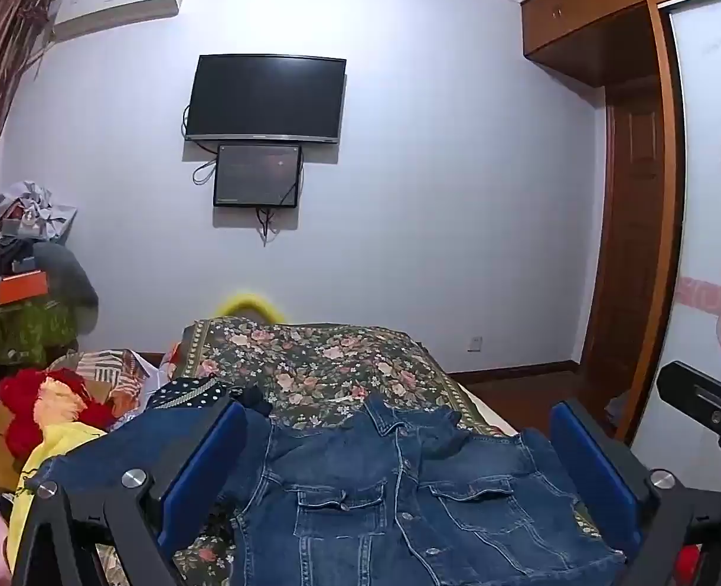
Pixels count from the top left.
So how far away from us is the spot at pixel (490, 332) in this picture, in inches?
80.7 inches

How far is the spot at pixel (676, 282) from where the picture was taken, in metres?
0.926 metres

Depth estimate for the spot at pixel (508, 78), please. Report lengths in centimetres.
171.8 centimetres

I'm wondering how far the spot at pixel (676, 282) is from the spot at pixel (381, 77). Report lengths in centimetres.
162.1 centimetres

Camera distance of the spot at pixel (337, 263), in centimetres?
177.6 centimetres

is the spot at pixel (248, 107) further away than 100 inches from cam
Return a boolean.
False

